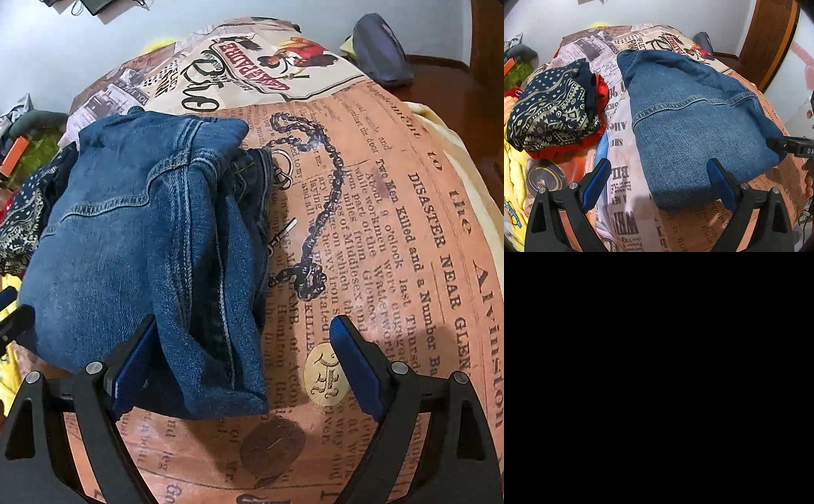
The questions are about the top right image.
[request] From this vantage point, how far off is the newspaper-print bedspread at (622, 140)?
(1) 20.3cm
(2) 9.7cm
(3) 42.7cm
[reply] 1
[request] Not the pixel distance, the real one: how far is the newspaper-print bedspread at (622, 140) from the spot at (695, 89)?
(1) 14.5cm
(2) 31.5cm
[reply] 1
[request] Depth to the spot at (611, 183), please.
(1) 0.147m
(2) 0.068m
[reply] 1
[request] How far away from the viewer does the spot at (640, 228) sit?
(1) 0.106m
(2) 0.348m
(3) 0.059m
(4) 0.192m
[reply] 1
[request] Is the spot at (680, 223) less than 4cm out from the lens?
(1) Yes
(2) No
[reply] 2
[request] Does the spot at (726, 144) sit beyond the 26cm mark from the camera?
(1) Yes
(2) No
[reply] 2
